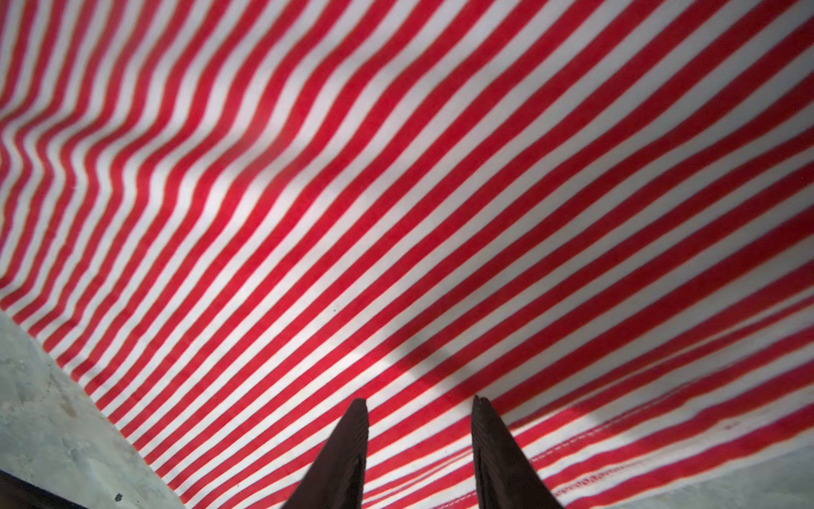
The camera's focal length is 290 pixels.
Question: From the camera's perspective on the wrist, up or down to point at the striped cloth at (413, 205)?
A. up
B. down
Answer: A. up

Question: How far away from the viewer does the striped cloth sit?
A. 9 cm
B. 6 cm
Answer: A. 9 cm

